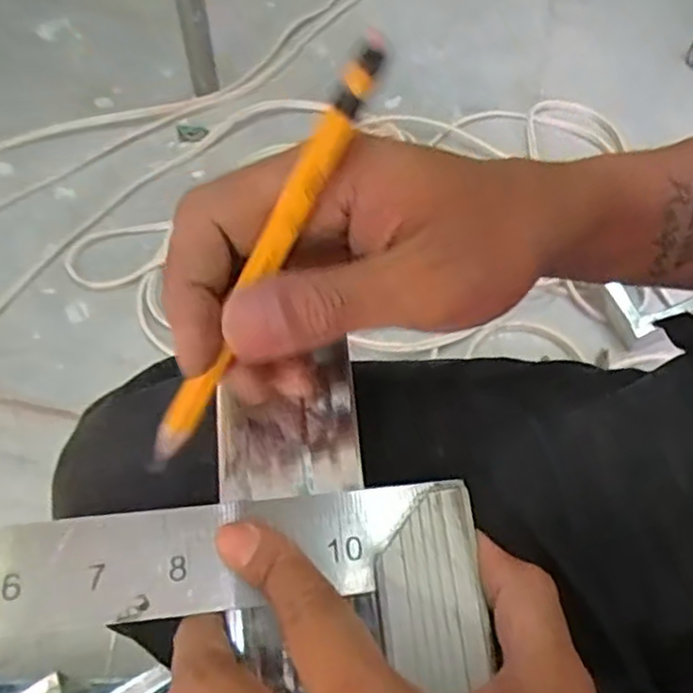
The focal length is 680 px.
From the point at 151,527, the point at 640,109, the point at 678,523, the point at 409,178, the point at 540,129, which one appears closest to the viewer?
the point at 409,178

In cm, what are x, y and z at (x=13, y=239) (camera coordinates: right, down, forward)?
(-42.7, -13.7, 90.9)

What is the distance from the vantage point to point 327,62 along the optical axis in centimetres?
119.4

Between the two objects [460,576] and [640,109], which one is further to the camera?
[640,109]

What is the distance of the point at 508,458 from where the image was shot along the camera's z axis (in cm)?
29.0

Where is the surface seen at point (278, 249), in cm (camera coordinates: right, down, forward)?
(-1.9, -2.8, 19.5)

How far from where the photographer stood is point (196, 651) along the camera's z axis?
19.8cm

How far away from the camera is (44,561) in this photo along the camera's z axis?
0.741ft

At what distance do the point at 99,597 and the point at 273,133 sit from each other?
38.03 inches

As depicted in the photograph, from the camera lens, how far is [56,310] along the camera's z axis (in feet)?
2.736

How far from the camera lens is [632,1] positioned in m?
1.518

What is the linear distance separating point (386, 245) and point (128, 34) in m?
1.206

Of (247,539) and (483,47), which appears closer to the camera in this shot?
(247,539)

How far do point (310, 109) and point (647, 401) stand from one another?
89.3 cm

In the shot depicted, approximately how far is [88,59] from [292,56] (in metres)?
0.348

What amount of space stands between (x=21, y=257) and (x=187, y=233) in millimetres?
825

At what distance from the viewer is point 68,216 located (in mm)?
919

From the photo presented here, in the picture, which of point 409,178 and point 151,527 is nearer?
point 409,178

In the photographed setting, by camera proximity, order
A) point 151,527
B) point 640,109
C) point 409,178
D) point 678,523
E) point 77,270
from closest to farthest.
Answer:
point 409,178 < point 151,527 < point 678,523 < point 77,270 < point 640,109

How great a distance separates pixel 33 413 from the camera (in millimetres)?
765

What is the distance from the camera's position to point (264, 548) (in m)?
0.219

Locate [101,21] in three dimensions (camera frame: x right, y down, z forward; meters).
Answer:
(-0.426, -0.569, 1.234)

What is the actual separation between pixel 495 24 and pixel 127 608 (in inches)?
57.39
